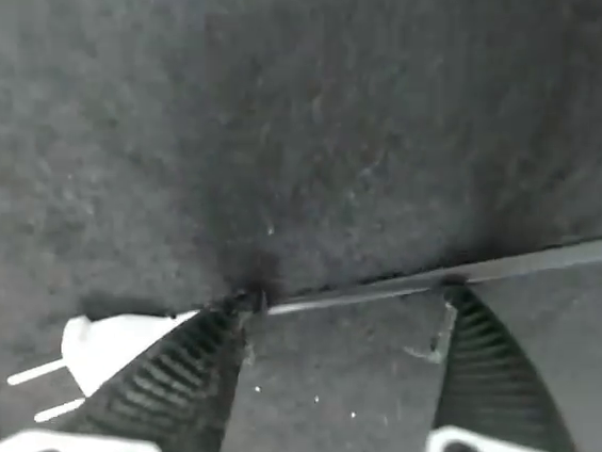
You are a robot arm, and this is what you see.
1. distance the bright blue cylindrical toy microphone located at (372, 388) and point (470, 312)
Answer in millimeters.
No bright blue cylindrical toy microphone in view, so I can't say.
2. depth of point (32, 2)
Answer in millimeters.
Maybe 68 mm.
